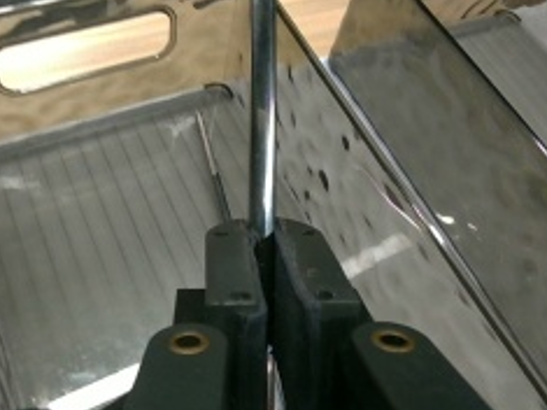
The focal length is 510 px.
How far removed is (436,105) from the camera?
24.3cm

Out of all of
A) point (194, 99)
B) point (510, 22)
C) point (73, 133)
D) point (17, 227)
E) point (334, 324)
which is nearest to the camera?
point (334, 324)

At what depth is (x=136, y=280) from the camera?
221 mm

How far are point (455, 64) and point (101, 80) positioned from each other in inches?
6.45

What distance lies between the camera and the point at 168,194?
24.7cm

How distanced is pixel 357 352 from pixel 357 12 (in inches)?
9.37

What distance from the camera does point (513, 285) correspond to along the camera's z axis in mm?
234

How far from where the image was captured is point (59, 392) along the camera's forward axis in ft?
0.629

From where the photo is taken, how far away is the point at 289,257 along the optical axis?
3.61 inches

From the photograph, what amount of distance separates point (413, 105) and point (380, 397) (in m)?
0.216

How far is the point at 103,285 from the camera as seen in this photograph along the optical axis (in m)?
0.217

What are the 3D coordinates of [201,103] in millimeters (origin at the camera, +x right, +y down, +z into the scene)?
(-40, -56, 279)

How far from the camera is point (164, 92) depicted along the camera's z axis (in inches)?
10.74

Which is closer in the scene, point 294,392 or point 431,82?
point 294,392

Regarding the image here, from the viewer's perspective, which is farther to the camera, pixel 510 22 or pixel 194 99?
pixel 510 22

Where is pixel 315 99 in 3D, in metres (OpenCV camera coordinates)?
(0.017, -0.043, 0.213)

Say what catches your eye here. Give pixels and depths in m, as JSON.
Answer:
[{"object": "bin", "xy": [75, 52], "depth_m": 0.279}]

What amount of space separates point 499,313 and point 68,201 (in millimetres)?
210
